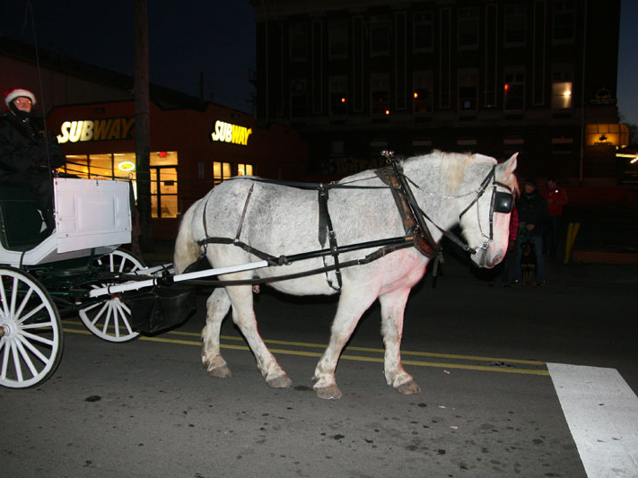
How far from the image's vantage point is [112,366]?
16.5 feet

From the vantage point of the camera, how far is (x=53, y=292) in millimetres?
5176

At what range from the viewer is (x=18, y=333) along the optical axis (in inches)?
183

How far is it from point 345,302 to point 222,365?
1575 mm

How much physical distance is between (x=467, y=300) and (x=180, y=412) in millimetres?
5614

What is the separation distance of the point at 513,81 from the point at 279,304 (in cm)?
2901

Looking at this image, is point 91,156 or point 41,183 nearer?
point 41,183

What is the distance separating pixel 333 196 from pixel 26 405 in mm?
3199

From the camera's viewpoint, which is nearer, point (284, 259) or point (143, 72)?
point (284, 259)

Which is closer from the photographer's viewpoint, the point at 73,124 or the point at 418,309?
the point at 418,309

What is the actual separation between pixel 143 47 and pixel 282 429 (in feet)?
37.0

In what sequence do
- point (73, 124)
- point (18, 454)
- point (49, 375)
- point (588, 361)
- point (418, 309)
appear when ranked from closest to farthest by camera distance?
point (18, 454) → point (49, 375) → point (588, 361) → point (418, 309) → point (73, 124)

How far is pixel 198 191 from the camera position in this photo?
1900 centimetres

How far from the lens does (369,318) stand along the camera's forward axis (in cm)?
706

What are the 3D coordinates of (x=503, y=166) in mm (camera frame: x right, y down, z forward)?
(1561, -614, 4062)

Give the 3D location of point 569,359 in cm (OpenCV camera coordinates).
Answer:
(272, 130, 522)

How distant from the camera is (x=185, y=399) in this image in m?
4.25

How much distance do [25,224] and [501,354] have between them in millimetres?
5399

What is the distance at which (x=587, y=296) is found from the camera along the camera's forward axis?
8.53 m

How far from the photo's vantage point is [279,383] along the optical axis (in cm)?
445

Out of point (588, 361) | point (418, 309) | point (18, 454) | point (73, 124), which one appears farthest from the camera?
point (73, 124)

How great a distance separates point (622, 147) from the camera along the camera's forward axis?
3092 cm

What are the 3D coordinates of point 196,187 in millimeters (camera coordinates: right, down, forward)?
(-4789, -2006, 18904)
